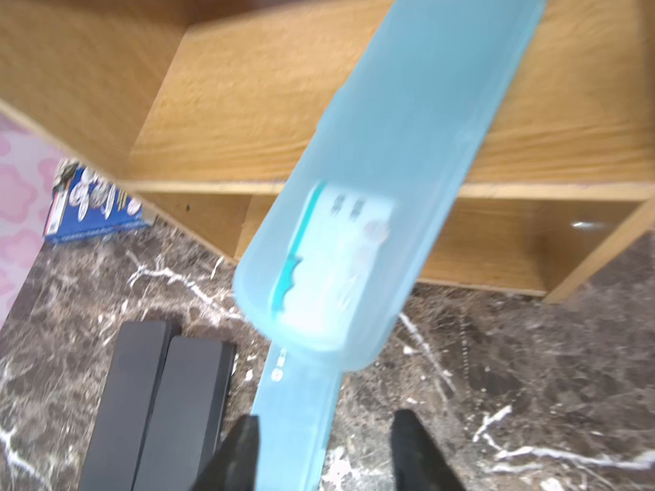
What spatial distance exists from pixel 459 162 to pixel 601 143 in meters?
0.061

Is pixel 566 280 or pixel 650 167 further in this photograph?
pixel 566 280

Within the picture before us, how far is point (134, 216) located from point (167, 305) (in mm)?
136

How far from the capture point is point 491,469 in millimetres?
246

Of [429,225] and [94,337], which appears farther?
[94,337]

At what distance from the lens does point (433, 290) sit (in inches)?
12.09

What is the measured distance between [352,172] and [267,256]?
0.172ft

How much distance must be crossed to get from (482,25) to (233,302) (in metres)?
0.320

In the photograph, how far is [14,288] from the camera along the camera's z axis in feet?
1.730

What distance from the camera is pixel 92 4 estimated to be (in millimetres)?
207

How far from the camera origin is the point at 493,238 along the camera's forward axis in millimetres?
288

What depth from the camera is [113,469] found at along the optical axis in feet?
1.011

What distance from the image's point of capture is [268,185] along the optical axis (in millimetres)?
191

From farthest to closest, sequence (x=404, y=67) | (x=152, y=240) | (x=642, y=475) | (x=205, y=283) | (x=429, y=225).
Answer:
(x=152, y=240), (x=205, y=283), (x=642, y=475), (x=404, y=67), (x=429, y=225)

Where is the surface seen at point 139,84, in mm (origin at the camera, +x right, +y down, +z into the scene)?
(-143, -114, 241)

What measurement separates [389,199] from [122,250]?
17.81 inches

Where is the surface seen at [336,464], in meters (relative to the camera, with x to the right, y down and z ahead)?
(0.007, 0.176, 0.277)

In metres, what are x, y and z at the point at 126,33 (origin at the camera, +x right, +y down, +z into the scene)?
(-0.145, -0.142, 0.229)

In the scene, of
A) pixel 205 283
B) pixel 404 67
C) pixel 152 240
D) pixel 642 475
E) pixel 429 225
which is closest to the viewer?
pixel 429 225

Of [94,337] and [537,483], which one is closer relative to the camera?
[537,483]

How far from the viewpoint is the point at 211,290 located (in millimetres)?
383

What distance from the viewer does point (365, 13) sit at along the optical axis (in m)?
0.216

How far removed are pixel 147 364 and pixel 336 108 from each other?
0.321 m
